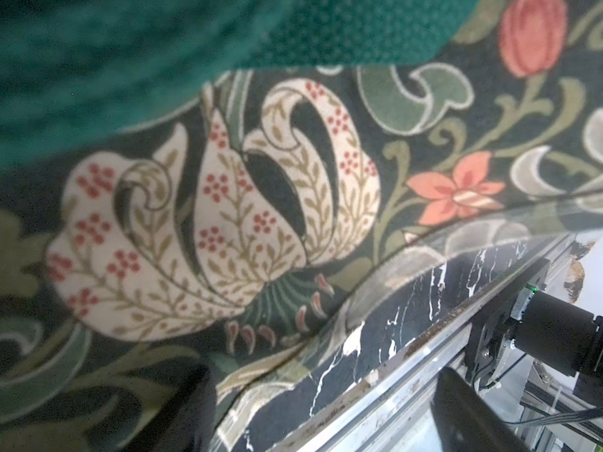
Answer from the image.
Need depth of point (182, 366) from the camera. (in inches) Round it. The camera is 4 in from point (182, 366).
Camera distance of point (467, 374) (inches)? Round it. Point (467, 374) sits about 11 in away.
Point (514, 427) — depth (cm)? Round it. The depth is 59 cm.
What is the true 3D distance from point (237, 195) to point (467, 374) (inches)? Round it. Just about 11 in.
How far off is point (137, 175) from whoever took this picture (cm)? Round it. Point (137, 175) sits about 7 cm away.
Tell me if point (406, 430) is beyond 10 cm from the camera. Yes.
